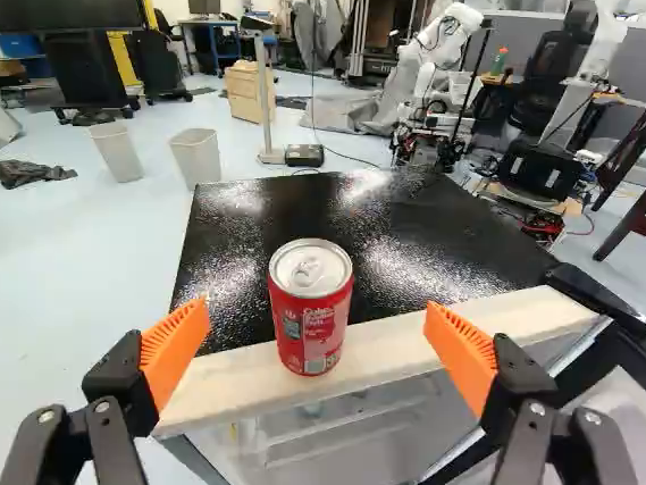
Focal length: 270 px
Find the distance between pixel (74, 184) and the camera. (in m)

about 2.06 m

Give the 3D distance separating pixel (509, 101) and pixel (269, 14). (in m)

about 6.54 m

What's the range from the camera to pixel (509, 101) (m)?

about 2.52 m

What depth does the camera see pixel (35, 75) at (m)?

about 3.92 m

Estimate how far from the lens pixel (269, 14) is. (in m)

about 6.52 m

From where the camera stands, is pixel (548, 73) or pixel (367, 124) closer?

pixel (548, 73)

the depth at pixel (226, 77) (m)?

about 3.16 m

